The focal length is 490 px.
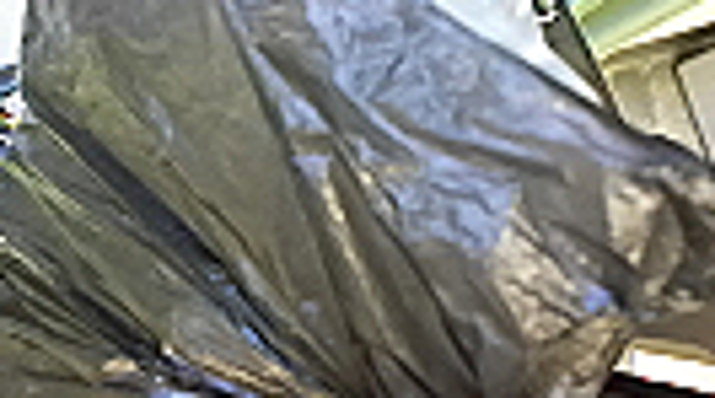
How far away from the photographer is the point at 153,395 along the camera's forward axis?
139 millimetres

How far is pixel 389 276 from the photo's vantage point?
13.2 centimetres

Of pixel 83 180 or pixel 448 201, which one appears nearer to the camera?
pixel 448 201

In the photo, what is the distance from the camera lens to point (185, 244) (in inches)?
6.04

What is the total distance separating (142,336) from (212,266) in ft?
0.097

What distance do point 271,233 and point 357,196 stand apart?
28 millimetres

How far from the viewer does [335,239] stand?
134 mm

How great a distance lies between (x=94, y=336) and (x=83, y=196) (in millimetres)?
46

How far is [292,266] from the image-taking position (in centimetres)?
13.7

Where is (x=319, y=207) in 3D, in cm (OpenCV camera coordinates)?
(-1.1, 0.2, 13.7)

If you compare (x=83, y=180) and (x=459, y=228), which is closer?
(x=459, y=228)

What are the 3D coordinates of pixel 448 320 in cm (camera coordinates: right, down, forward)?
(2.5, 3.3, 13.4)

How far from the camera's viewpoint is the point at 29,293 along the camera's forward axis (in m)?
0.159

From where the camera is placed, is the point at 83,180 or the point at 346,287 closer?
the point at 346,287

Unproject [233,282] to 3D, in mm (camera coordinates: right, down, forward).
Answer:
(-37, 25, 143)

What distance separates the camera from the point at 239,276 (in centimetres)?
14.1

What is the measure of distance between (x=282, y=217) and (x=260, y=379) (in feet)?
0.155

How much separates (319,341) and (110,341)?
0.223ft

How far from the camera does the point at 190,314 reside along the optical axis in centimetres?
14.2

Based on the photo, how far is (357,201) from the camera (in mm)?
137

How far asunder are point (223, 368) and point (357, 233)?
5.6 cm
